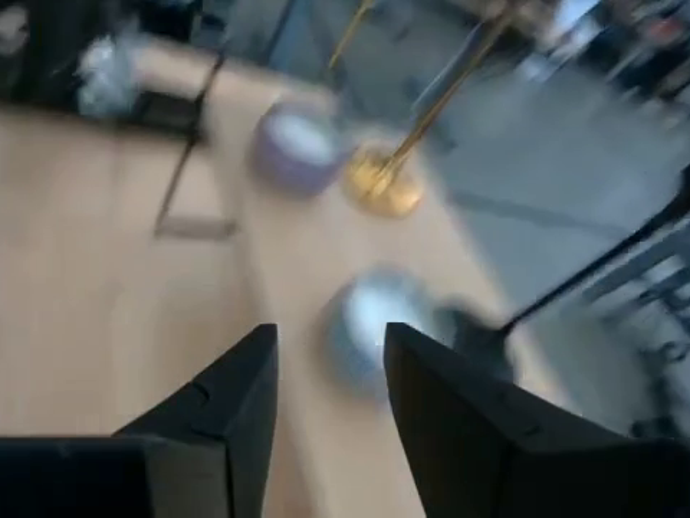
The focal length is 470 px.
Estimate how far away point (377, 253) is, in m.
0.303
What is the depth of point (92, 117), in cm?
46.8
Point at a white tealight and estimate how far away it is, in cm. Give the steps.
Position in the image: (301, 137)
Edge pixels: (269, 125), (335, 151)
Size in pixels = √((335 - 269)² + (151 - 125)²) = 71 px
Real size ≈ 4.5 cm
Distance = focal length × real size / size in pixels = 470 × 4.5 / 71 = 29.8 cm
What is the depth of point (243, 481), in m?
0.066
